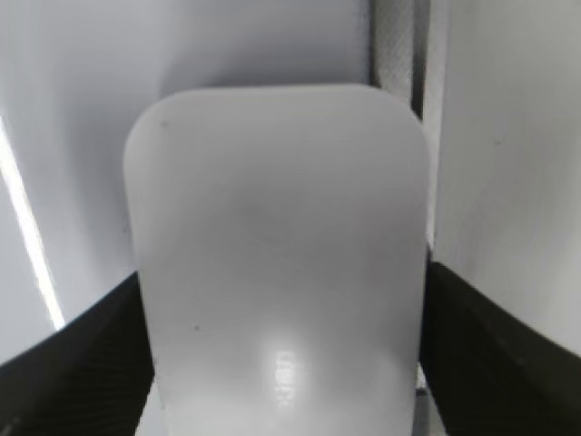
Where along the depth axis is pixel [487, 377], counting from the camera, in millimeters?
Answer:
83
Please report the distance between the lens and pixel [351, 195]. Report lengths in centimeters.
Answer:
9.5
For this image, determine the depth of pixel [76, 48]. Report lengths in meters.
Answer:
0.120
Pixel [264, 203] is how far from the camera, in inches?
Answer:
3.7
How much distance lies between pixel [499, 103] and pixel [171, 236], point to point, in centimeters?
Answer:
9.6
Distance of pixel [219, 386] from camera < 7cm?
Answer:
Nope.
